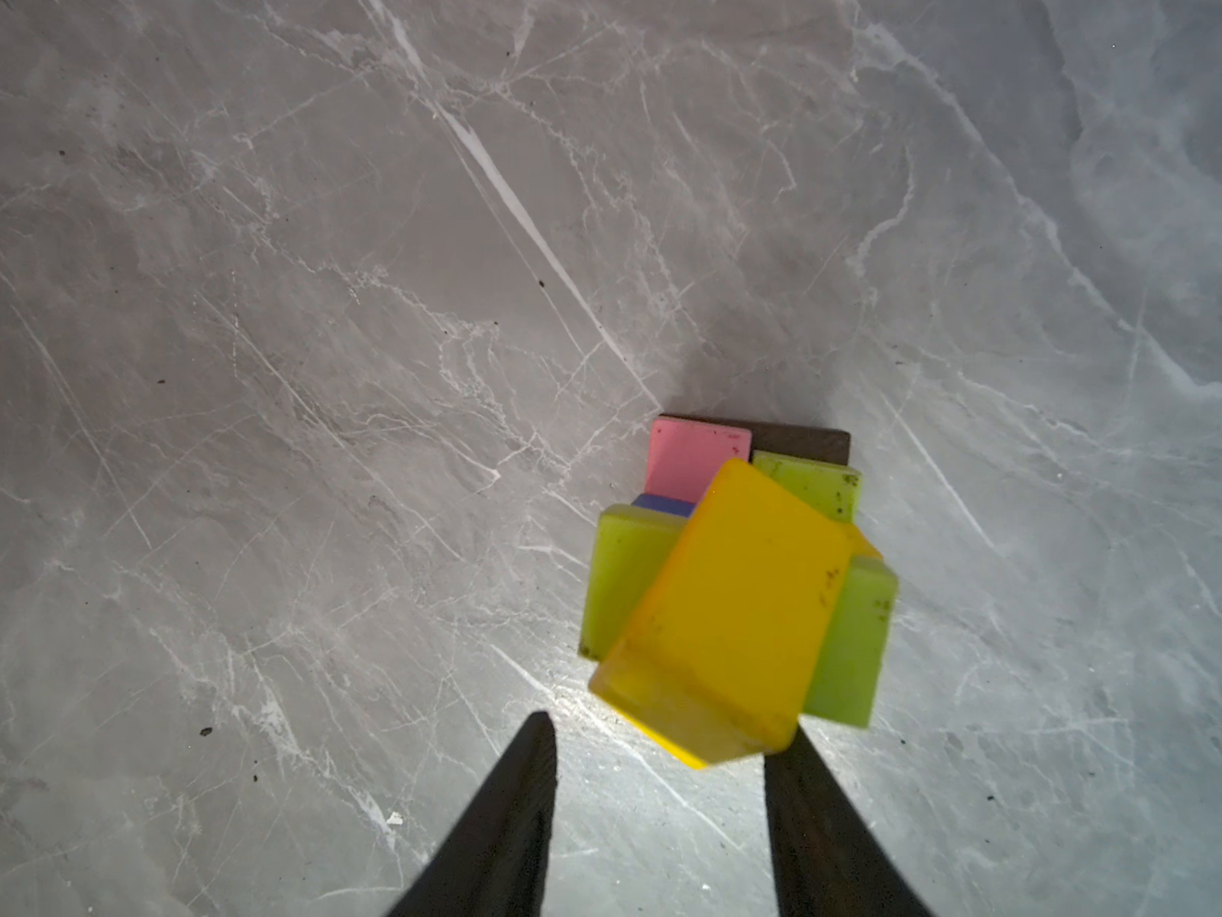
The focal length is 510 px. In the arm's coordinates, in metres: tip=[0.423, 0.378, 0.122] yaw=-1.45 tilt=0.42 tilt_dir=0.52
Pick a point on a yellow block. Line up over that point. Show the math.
Yellow block: pixel (709, 663)
Going straight down, the gripper lands at: (654, 738)
Error right in the picture: about 0.010 m
Error up in the picture: about 0.018 m
Picture right, in the arm's axes = (cos(yaw), sin(yaw)) = (cos(-1.45), sin(-1.45)) = (0.121, -0.993)
Picture up, in the arm's axes = (-sin(yaw), cos(yaw)) = (0.993, 0.121)
Move = error right * picture right + error up * picture up = 0.010 * (0.121, -0.993) + 0.018 * (0.993, 0.121) = (0.019, -0.008) m
New position = tip + move = (0.423, 0.378) + (0.019, -0.008) = (0.442, 0.370) m
Distance to move = sqrt(0.019^2 + (-0.008)^2) = 0.021 m
Lined up before the move (within 0.02 m)? 0.021 >= 0.02, so no
